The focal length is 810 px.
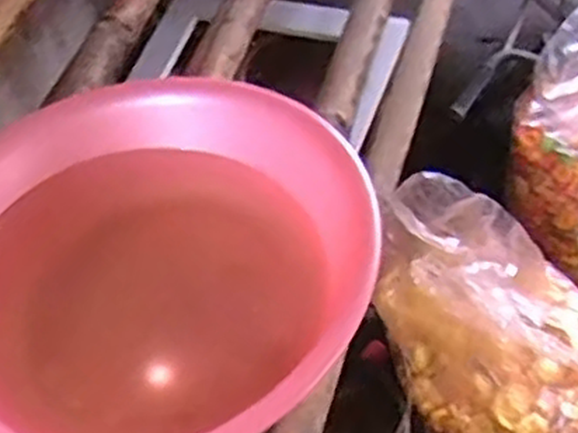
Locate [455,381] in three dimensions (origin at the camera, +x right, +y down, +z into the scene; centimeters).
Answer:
(27.4, 27.3, 131.0)

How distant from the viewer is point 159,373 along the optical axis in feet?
2.443

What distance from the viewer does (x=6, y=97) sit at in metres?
1.377

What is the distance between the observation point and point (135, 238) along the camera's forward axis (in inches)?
31.32

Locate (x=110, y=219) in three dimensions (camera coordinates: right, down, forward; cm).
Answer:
(-16.6, 0.3, 79.4)

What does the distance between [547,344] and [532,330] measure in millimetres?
41

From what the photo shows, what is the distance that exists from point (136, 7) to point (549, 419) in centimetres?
86.9

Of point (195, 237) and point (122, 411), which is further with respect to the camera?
point (195, 237)

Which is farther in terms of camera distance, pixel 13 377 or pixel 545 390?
pixel 545 390

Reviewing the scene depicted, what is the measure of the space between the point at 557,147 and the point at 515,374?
1.426 ft

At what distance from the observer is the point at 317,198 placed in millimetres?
785

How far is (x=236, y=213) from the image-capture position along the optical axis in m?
0.816

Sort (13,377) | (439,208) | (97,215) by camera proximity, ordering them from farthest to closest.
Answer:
(439,208) → (97,215) → (13,377)

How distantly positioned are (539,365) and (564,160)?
40.0cm

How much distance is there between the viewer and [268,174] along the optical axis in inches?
32.24

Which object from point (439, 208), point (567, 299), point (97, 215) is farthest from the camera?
point (567, 299)

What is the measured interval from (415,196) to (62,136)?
0.592 meters

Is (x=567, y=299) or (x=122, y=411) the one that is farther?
(x=567, y=299)

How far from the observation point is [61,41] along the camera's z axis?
1527 millimetres

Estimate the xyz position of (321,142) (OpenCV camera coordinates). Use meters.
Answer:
(0.032, -0.070, 0.778)

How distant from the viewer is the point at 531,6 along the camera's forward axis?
162.0 centimetres

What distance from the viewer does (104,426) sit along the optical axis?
70.8 centimetres

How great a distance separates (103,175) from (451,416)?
2.481ft
